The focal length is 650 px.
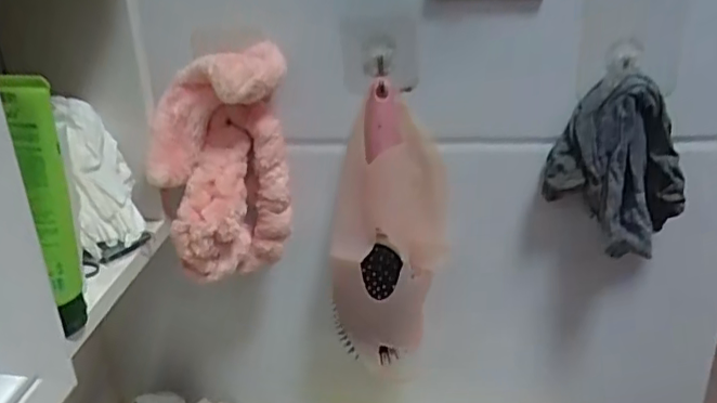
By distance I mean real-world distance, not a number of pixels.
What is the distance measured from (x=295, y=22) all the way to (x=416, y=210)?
22.7 cm

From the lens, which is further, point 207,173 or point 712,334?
point 712,334

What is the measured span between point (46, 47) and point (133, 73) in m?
0.060

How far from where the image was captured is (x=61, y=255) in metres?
0.361

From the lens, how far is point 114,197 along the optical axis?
18.03 inches

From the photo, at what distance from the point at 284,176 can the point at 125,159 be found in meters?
0.118

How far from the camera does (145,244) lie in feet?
1.565

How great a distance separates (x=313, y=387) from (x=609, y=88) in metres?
0.401

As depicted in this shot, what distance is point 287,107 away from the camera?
0.572 meters

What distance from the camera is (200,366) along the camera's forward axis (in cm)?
67.3

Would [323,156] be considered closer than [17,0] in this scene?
No

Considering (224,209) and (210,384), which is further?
(210,384)

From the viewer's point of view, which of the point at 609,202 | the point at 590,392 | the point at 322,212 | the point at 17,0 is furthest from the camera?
the point at 590,392

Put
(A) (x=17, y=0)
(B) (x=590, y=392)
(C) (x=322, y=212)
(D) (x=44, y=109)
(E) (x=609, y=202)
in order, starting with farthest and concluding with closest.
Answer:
(B) (x=590, y=392) > (C) (x=322, y=212) > (E) (x=609, y=202) > (A) (x=17, y=0) > (D) (x=44, y=109)

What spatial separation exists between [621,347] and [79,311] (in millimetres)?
470

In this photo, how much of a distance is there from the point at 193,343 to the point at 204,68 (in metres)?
0.324

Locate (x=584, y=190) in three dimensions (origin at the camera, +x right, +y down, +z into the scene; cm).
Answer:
(17.7, -0.9, 50.7)

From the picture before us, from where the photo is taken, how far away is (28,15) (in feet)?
1.440

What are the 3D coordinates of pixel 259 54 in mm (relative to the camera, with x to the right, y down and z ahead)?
(-72, -107, 474)

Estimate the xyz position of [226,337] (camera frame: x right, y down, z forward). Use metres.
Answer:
(-0.135, 0.139, 0.664)

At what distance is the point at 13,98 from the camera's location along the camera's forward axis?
0.326 meters

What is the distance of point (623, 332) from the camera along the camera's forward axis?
0.594 meters

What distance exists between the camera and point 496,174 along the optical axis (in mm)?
547
